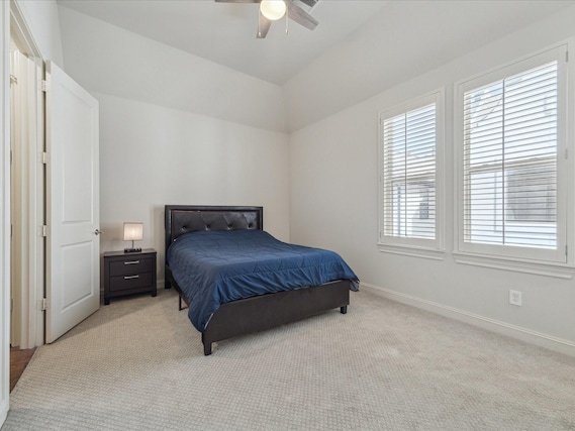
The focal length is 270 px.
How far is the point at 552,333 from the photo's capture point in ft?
7.00

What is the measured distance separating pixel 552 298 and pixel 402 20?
2.86 meters

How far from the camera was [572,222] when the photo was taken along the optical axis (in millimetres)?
2009

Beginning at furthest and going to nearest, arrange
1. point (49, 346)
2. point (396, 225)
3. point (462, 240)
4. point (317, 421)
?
point (396, 225)
point (462, 240)
point (49, 346)
point (317, 421)

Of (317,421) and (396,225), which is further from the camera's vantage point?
(396,225)

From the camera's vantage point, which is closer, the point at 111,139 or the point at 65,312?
the point at 65,312

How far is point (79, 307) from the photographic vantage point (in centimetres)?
270

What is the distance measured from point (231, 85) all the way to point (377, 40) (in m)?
2.17

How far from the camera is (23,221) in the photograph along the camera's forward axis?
2208 millimetres

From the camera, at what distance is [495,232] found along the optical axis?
2443mm

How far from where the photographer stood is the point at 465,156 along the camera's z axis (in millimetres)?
2645

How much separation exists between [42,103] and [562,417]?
13.7 ft

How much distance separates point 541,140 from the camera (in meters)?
2.15

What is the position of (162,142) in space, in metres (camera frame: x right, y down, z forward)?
(-1.87, -1.09, 4.07)

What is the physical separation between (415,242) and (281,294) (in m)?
1.73

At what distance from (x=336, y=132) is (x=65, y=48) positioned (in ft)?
11.6

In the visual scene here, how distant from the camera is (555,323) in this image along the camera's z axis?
2117 mm

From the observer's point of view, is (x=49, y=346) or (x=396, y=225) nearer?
(x=49, y=346)

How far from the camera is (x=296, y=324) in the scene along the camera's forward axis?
2679 millimetres

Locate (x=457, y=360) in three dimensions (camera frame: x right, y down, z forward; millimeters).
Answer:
(1262, 1080, 1980)

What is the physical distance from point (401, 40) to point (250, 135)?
2828 mm

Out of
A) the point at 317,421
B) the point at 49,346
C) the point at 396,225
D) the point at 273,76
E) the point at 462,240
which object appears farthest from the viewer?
the point at 273,76

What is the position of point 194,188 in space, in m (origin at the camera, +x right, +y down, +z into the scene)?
(-1.49, -0.44, 4.35)
